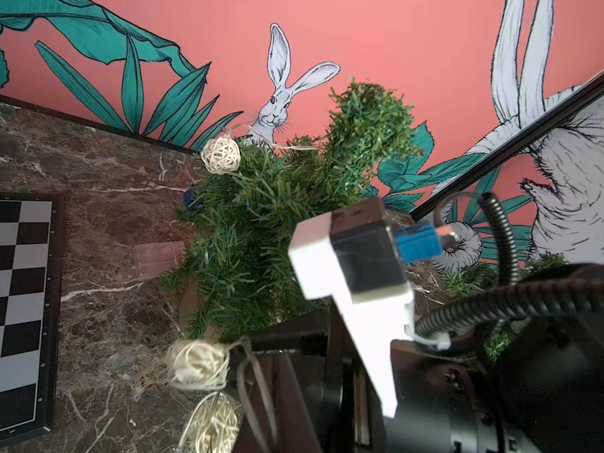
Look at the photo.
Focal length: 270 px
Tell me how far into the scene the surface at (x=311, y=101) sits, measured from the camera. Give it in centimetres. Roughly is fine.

60 centimetres

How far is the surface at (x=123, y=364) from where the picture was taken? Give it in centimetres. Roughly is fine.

34 centimetres

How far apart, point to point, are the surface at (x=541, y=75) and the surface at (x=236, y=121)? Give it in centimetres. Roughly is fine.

71 centimetres

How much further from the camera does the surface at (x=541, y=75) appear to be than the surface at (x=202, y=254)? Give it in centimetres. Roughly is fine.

47 centimetres

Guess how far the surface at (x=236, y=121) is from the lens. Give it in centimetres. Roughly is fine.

59 centimetres

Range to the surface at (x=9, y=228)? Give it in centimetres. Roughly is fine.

31 centimetres

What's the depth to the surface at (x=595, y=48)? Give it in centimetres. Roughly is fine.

66 centimetres

